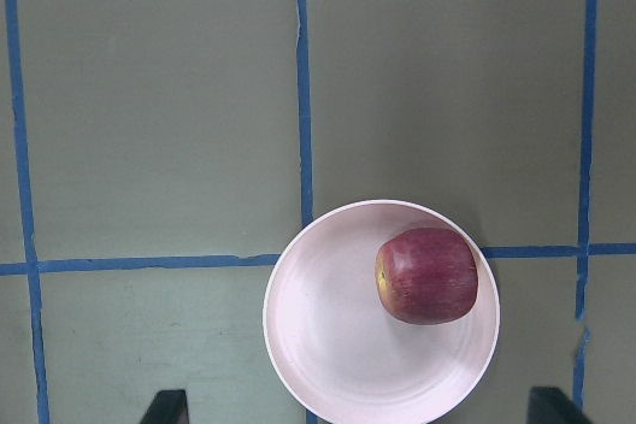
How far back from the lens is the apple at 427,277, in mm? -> 412 millimeters
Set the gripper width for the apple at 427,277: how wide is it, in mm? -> 77 millimeters
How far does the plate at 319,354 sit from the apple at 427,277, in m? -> 0.132 meters
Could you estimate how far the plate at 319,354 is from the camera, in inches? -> 19.4 inches
